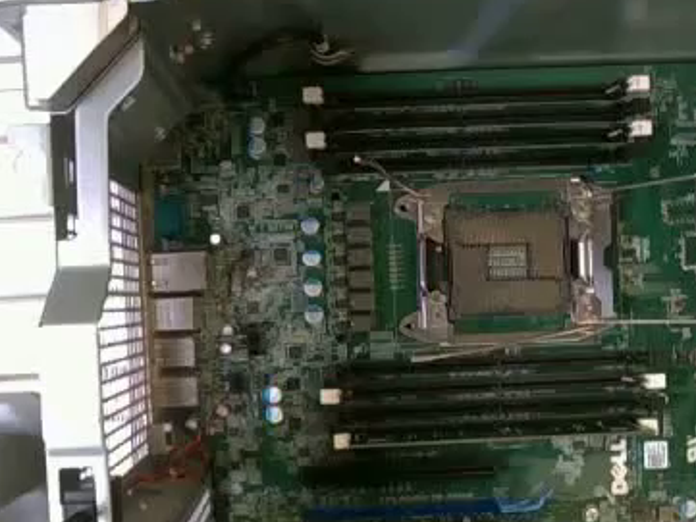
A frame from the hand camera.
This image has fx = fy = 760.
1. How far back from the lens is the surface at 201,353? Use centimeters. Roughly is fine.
Approx. 35 centimeters.
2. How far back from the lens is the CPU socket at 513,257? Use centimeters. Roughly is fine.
Approx. 36 centimeters.
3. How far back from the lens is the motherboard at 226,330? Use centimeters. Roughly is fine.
Approx. 35 centimeters.
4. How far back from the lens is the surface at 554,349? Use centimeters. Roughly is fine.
Approx. 36 centimeters.
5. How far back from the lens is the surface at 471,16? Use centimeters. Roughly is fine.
Approx. 30 centimeters.
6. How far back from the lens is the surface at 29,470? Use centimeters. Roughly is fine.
Approx. 35 centimeters.
